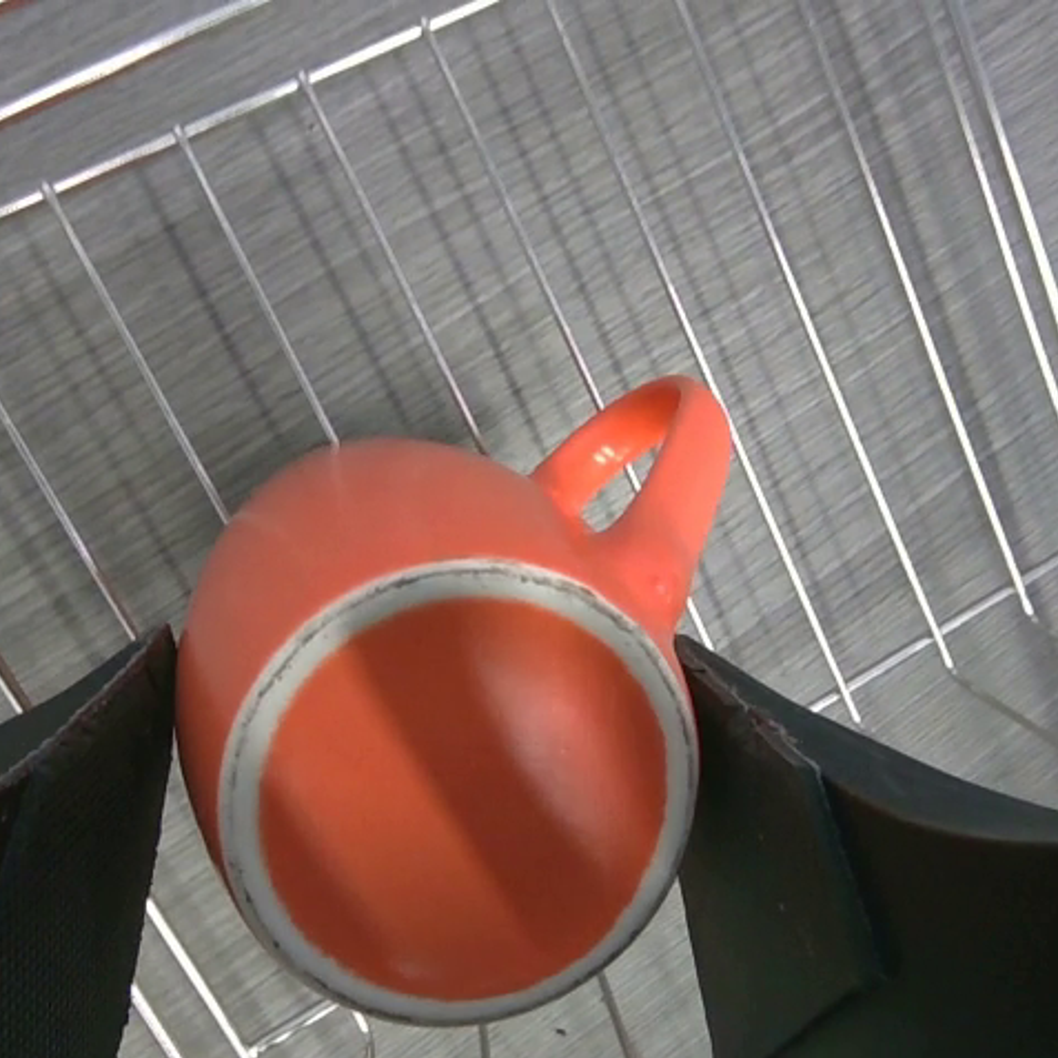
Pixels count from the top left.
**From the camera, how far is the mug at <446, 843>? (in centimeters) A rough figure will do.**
10 centimeters.

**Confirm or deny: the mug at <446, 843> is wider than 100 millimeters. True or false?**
False.

